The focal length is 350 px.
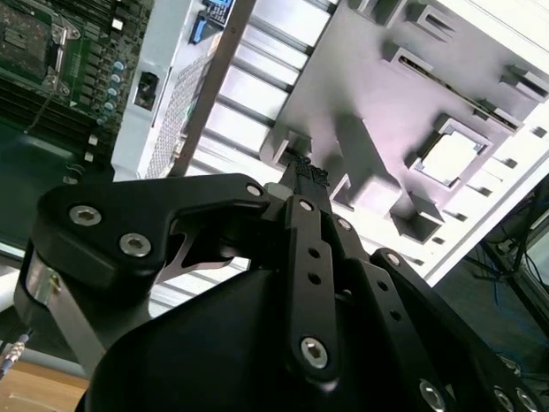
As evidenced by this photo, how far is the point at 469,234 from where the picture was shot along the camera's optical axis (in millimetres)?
430

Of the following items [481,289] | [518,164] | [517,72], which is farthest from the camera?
[481,289]

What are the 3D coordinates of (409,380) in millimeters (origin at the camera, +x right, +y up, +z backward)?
(26, -33, -66)

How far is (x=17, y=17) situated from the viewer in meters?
0.30

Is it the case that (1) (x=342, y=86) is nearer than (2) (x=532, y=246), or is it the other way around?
(1) (x=342, y=86)

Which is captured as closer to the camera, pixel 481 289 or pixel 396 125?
pixel 396 125

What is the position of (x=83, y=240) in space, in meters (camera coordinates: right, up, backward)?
(-0.037, -0.007, -0.068)

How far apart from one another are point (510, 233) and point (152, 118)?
1531 mm

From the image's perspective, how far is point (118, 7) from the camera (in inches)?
11.04

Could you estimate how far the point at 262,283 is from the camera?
0.09 metres

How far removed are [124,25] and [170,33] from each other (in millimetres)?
162

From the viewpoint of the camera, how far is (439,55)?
0.32 meters

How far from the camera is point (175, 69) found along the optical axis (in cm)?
18.6

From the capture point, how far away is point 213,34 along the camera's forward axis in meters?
0.26

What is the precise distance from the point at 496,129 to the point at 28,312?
0.40 meters

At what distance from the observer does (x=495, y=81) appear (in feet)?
1.07

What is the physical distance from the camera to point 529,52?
0.32 m

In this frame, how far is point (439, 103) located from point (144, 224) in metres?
0.34

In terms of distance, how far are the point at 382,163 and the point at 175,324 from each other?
0.735 ft

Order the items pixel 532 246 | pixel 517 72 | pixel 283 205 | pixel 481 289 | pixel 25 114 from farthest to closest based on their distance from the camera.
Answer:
pixel 481 289, pixel 532 246, pixel 25 114, pixel 517 72, pixel 283 205

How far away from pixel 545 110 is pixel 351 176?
235 millimetres

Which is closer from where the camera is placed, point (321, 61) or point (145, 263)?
point (145, 263)

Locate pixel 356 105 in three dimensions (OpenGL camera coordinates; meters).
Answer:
(0.081, 0.099, -0.345)
